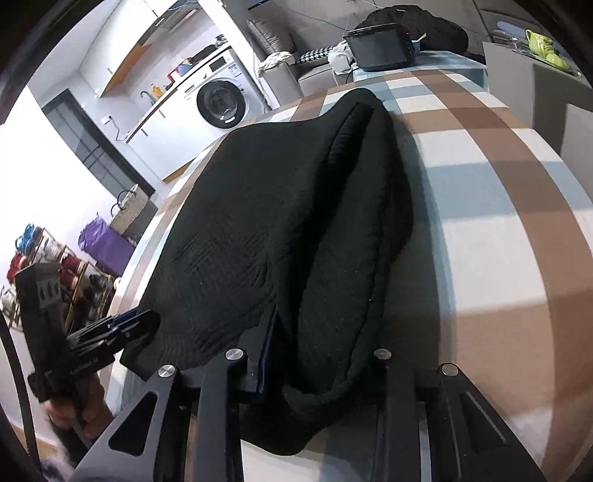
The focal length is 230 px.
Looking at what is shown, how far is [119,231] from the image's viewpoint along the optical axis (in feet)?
4.371

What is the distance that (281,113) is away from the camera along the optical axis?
1.568 ft

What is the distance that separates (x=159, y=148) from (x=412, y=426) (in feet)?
11.165

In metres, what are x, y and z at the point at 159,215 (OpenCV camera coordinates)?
(-0.349, -0.098, 0.447)

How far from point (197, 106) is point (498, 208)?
2574mm

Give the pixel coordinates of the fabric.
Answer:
(289, 230)

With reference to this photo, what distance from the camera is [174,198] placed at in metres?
0.459

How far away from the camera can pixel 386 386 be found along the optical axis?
0.061 m

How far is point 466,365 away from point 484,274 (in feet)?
0.168

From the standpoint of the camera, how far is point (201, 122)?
2017 mm

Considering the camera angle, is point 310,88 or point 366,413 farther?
point 310,88

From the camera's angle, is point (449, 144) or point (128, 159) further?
point (128, 159)

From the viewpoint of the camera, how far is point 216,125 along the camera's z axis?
1936 millimetres

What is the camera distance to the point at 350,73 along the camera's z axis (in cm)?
114.3

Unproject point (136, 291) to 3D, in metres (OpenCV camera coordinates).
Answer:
(-0.278, 0.055, 0.290)

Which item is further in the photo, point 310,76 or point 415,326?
point 310,76

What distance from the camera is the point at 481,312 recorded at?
8.9 centimetres

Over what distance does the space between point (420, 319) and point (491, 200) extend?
0.105m
